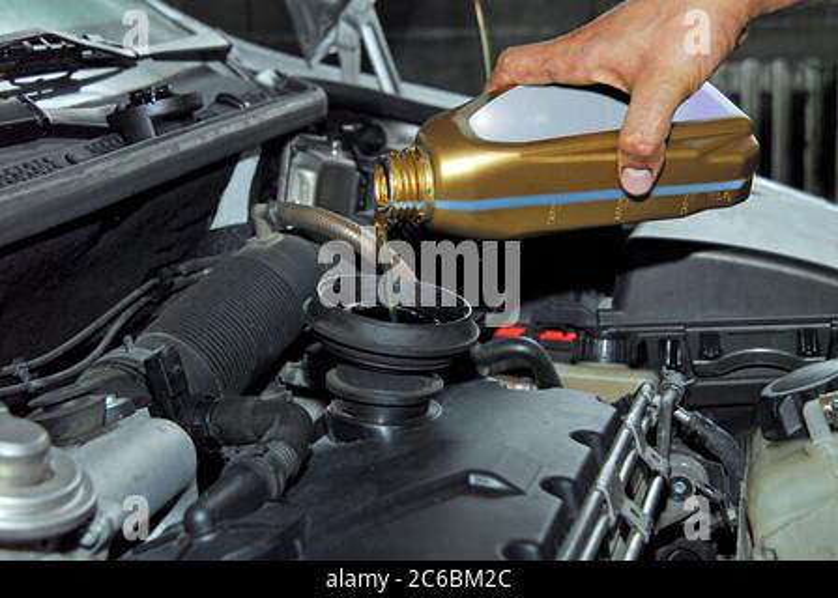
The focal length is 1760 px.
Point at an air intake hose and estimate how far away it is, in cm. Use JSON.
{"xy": [229, 320], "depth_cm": 125.7}
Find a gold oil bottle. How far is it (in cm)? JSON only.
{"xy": [558, 163], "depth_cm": 115.5}
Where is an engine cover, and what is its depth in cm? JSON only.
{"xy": [433, 486], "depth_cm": 105.4}
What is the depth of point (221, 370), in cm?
121.6
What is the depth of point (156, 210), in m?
1.30
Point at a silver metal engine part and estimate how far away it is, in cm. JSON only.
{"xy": [135, 471], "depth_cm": 104.3}
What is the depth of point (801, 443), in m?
1.23
